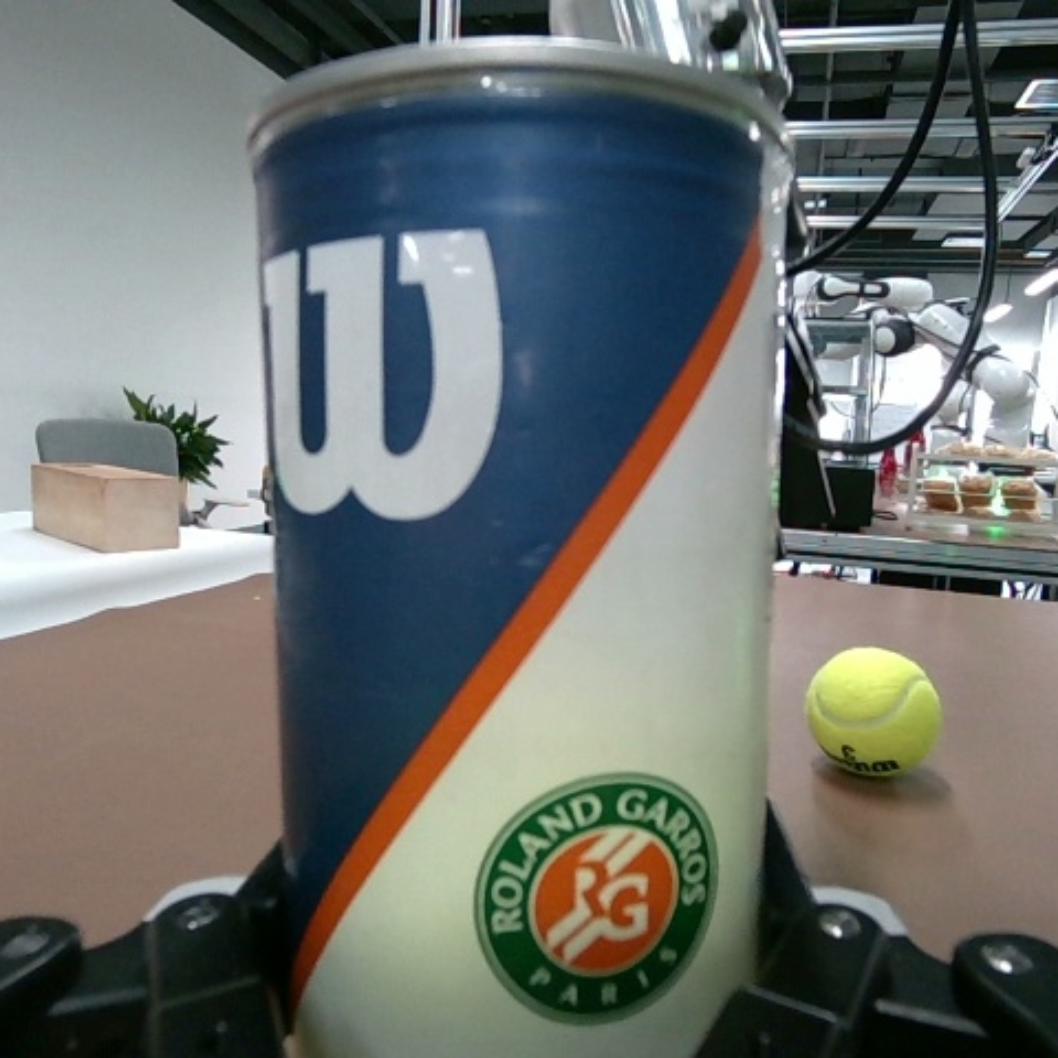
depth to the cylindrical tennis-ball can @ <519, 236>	85 millimeters
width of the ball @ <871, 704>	66 millimeters
